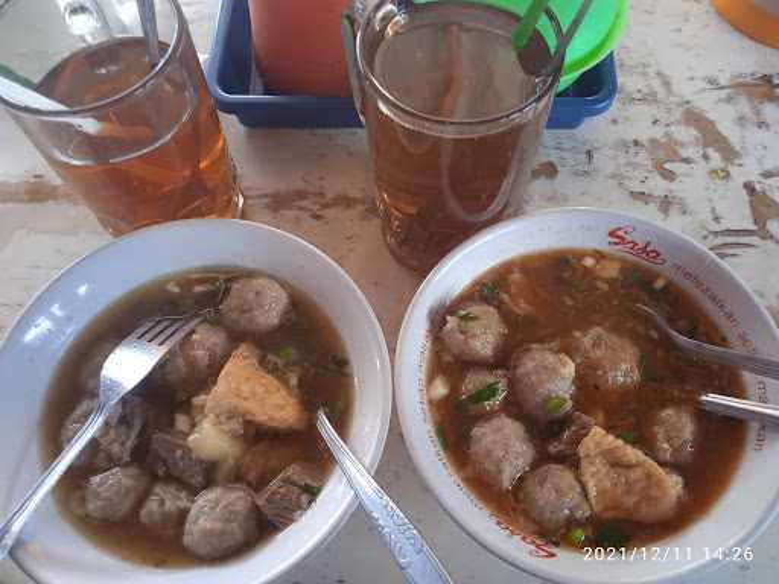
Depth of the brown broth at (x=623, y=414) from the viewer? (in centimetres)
42.2
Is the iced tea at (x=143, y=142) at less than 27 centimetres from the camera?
no
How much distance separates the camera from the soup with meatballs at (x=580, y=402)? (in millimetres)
423
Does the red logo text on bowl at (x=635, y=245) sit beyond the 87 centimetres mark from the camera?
no
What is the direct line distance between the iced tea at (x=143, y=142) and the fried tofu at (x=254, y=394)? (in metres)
0.118
